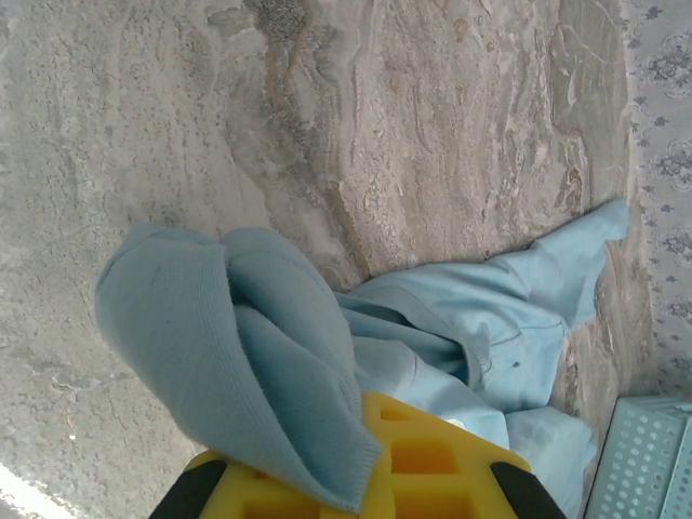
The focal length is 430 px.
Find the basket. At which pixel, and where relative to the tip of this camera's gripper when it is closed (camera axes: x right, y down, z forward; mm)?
(655, 460), offset (384, 218, 437)

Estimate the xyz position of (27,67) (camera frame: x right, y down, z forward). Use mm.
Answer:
(-129, -77, 167)

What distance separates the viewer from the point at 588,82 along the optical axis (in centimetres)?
40.0

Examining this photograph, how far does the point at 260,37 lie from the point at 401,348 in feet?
0.659

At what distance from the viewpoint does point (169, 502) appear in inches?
2.14

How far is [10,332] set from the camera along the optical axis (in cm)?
17.9

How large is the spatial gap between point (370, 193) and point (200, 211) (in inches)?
4.28

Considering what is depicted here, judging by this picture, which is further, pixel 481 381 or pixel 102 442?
pixel 481 381

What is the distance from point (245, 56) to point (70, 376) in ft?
0.580

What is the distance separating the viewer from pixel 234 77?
0.213 metres

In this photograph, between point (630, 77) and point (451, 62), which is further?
point (630, 77)

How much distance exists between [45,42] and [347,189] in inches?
6.31

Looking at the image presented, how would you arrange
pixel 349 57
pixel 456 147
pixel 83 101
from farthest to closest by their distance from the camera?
pixel 456 147 > pixel 349 57 > pixel 83 101

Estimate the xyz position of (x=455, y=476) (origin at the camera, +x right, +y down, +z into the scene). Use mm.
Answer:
(15, 31, 60)

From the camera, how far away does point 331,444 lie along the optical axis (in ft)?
0.219

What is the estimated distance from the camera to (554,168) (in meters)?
0.391

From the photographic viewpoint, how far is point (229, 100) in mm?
214

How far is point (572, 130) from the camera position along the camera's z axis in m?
0.398
